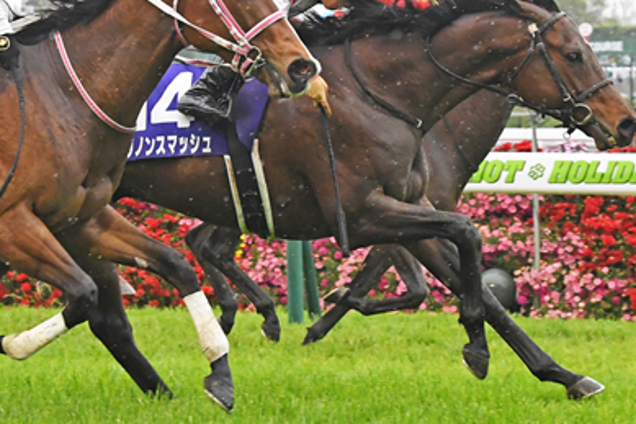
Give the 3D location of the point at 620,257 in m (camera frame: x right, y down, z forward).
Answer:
(1.99, 0.30, 18.64)

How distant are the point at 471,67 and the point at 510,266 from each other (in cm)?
658

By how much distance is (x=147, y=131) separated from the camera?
12721 millimetres

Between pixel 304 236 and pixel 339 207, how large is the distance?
0.72 meters

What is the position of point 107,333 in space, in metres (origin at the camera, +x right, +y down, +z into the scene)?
(-0.88, 0.50, 11.78)

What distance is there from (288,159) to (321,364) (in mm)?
2432

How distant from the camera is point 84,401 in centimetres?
1180

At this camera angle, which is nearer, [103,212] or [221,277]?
[103,212]

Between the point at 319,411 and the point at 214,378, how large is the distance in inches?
21.5

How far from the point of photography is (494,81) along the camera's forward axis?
12.7m

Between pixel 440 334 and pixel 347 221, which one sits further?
pixel 440 334

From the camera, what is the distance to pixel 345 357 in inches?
601

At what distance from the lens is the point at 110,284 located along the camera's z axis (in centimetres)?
1178

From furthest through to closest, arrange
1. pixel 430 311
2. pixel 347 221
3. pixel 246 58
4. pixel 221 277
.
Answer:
pixel 430 311
pixel 221 277
pixel 347 221
pixel 246 58

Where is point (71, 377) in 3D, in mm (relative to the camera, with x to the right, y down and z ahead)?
(-1154, 772, 13199)

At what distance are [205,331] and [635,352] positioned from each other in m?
4.96

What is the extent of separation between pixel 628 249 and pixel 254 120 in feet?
21.6

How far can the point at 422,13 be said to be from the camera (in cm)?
1277

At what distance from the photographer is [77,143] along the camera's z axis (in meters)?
10.5

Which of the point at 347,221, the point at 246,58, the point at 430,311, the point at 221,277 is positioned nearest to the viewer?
the point at 246,58

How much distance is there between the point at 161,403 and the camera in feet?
38.1

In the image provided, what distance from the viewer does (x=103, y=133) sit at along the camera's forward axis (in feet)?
35.0

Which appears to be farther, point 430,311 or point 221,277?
point 430,311
